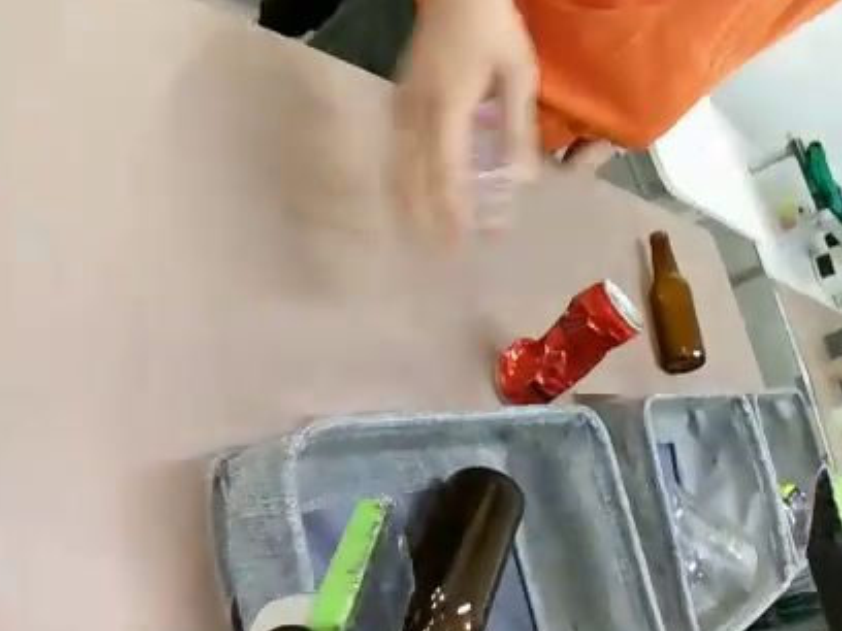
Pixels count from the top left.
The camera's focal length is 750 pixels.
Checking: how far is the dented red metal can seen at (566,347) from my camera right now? The dented red metal can seen at (566,347) sits about 57.2cm away.
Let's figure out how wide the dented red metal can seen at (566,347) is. The dented red metal can seen at (566,347): about 4.7cm.
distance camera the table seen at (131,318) Roughly 36.9cm.
